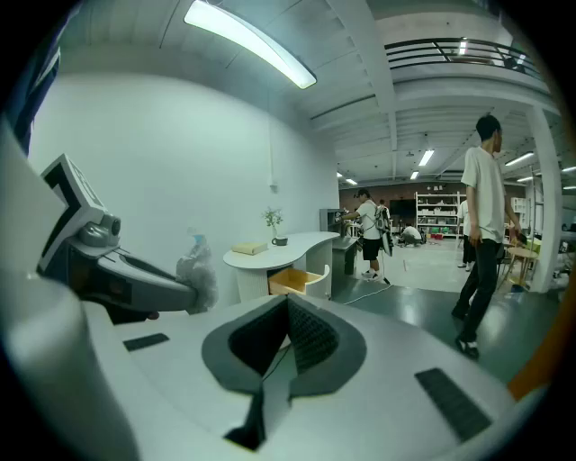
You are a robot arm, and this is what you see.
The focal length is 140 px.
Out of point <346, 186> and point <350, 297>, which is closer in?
point <350, 297>
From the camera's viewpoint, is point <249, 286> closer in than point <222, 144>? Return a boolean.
true
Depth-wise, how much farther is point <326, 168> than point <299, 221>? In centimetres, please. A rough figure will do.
~59 cm
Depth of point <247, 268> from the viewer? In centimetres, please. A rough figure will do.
~63 cm
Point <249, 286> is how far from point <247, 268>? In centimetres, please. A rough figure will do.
~21 cm
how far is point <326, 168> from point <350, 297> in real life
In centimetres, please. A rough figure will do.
~211 cm
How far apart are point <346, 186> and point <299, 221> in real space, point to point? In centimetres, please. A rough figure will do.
~453 cm
